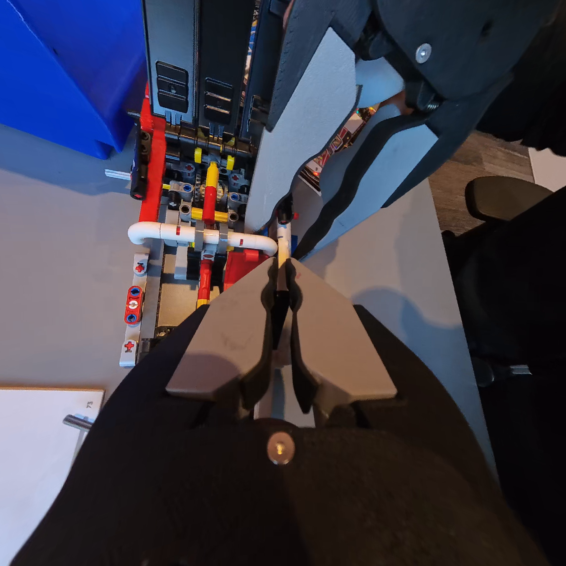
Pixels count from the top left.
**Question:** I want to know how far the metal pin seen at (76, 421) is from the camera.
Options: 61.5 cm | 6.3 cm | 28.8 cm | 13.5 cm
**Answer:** 13.5 cm

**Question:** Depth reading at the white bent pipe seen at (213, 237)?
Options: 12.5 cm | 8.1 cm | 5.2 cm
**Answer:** 12.5 cm

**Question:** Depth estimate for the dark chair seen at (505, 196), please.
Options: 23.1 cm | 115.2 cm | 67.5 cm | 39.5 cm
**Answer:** 39.5 cm

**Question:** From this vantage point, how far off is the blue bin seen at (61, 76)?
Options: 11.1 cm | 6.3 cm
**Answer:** 11.1 cm

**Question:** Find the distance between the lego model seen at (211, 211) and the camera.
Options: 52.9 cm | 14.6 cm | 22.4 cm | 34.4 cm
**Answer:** 14.6 cm

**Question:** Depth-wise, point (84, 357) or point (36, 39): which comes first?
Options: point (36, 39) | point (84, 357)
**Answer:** point (36, 39)

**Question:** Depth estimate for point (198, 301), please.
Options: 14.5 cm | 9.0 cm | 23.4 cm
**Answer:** 14.5 cm

